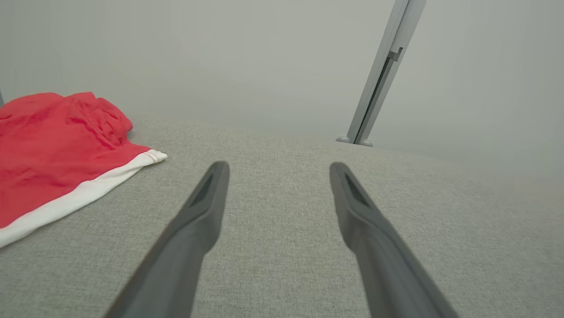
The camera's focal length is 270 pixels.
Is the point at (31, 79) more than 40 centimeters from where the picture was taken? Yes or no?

Yes

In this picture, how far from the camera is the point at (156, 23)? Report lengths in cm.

61.3 centimeters

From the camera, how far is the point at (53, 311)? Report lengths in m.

0.168 meters

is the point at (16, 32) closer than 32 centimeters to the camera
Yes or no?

No

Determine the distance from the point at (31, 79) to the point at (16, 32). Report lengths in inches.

4.8 inches

